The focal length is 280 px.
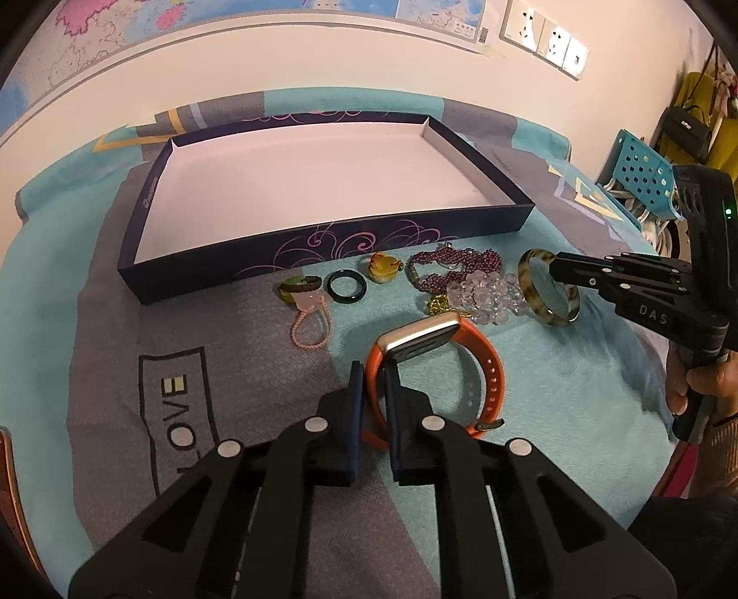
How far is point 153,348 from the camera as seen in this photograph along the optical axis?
0.117 meters

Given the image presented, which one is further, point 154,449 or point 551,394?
point 551,394

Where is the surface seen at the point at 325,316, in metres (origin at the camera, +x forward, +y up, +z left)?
(0.147, -0.010, 0.024)

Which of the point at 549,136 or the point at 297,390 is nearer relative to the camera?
the point at 297,390

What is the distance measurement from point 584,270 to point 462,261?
9.3 cm

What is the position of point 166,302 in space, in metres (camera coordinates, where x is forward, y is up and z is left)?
(0.133, -0.003, 0.119)

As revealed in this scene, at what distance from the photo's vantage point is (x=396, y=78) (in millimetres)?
307

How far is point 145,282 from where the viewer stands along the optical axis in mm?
118

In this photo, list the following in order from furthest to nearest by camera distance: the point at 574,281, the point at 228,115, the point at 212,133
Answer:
the point at 228,115
the point at 212,133
the point at 574,281

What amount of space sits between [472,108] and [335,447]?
0.483 m

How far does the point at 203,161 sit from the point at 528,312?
31.0 centimetres

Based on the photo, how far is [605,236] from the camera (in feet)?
0.885

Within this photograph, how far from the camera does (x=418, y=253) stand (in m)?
0.185

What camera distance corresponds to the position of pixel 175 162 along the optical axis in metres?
0.206

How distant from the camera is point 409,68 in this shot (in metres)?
0.298

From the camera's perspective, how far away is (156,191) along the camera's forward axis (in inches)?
6.42

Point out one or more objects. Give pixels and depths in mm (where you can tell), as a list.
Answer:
- yellow charm (382,268): 162 mm
- pink cord (311,330)
- purple bead bracelet (452,272)
- dark ring (346,287)
- dark blue shallow box (322,240): 151 mm
- teal basket (641,170)

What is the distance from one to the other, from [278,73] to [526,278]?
13.83 inches
